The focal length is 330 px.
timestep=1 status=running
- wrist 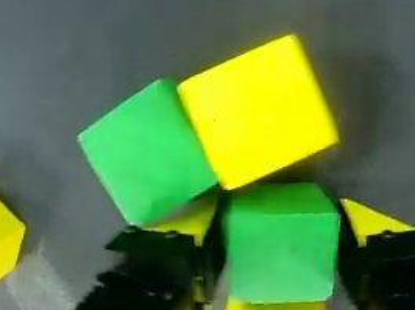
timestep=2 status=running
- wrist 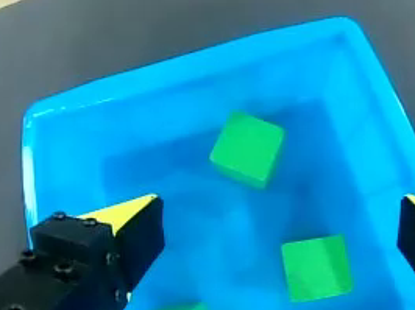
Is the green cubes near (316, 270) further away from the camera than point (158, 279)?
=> Nope.
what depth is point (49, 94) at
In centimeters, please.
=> That's 24.1cm.
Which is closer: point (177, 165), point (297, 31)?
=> Point (297, 31) is in front.
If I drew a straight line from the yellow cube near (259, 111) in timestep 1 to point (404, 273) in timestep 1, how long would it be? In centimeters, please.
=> roughly 5.2cm
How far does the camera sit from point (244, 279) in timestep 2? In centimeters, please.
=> Close to 17.8cm.
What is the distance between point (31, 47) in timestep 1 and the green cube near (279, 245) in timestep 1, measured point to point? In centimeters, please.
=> Close to 11.4cm.
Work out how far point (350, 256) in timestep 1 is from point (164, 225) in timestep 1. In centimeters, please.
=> Roughly 5.1cm in a straight line.
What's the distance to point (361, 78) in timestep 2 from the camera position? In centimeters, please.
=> Point (361, 78) in timestep 2 sits about 12.8cm away.
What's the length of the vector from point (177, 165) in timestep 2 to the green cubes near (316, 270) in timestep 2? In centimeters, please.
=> My estimate is 10.1cm.
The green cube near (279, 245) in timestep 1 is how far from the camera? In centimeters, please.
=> Roughly 8.7cm from the viewpoint.
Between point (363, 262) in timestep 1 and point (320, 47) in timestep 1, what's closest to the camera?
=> Point (363, 262) in timestep 1 is closest.
